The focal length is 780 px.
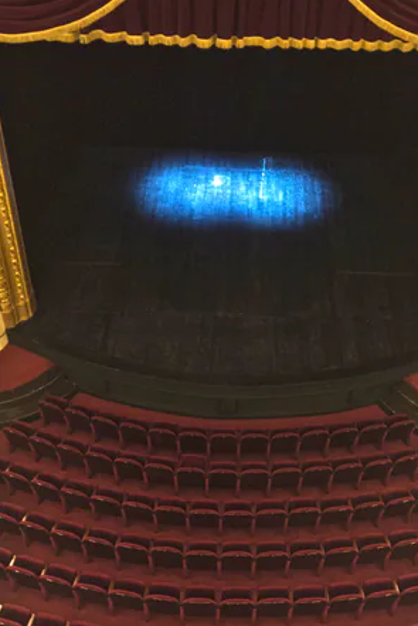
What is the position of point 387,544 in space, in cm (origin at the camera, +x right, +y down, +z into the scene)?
(139, 181, 590)

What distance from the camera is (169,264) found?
25.3 feet

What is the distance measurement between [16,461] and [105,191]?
10.4 feet

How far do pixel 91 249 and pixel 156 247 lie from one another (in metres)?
0.64

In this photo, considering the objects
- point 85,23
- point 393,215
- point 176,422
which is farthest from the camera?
point 393,215

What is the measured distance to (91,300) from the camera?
7.34 metres

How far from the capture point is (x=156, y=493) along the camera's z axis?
21.1 feet

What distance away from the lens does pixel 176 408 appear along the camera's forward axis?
22.3 ft

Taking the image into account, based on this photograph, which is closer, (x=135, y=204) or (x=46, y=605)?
(x=46, y=605)

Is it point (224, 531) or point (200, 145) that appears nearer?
point (224, 531)

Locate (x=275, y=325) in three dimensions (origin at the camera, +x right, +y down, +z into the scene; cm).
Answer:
(61, 13, 718)

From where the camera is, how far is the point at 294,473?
6.42 m

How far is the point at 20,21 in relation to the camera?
18.5 feet

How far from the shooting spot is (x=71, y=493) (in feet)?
20.5

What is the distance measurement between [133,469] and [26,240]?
269 cm

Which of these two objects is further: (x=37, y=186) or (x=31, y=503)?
(x=37, y=186)

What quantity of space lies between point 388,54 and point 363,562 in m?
4.88

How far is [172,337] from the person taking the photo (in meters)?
7.04

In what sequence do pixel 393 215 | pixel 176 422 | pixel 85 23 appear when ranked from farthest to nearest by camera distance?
pixel 393 215, pixel 176 422, pixel 85 23

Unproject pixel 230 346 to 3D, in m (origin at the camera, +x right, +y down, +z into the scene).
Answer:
(0.19, 0.31, 7.00)

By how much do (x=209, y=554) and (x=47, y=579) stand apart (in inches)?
49.1

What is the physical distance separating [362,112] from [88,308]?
3513 millimetres

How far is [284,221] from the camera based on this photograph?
8.16 metres
